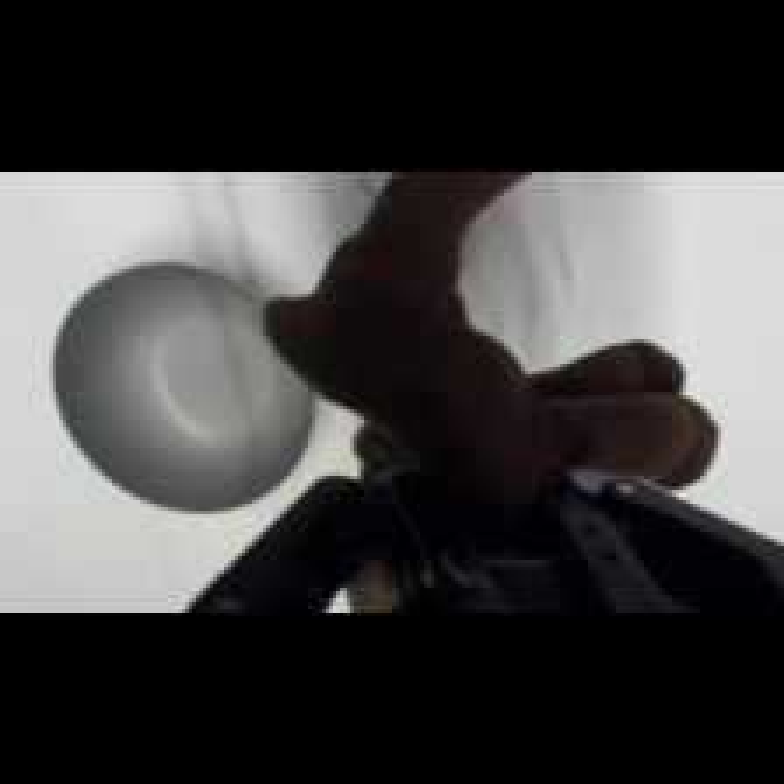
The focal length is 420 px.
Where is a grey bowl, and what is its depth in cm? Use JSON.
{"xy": [176, 390], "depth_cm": 33.9}
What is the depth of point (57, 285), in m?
0.322
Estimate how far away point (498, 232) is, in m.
0.308
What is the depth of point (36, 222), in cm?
30.9
